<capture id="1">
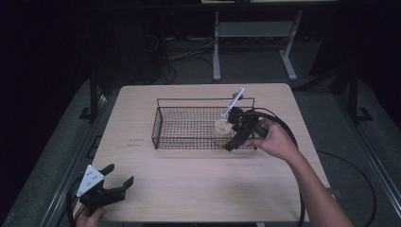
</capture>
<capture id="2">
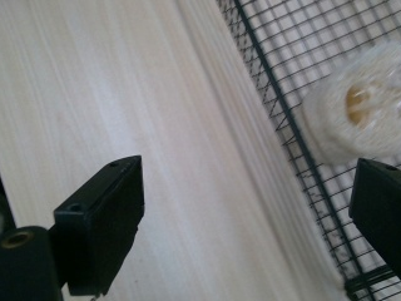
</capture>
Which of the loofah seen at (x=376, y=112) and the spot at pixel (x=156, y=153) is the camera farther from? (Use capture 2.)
The spot at pixel (x=156, y=153)

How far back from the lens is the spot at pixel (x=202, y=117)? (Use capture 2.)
Around 239 mm

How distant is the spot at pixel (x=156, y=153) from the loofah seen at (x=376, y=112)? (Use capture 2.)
Around 169 mm

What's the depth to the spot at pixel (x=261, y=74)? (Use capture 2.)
Around 235 mm

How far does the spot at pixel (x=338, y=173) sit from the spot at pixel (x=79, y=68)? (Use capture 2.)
Around 250 mm

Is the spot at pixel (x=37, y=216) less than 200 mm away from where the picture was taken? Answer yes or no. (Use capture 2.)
No

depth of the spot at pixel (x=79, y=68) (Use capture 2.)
Around 262 mm

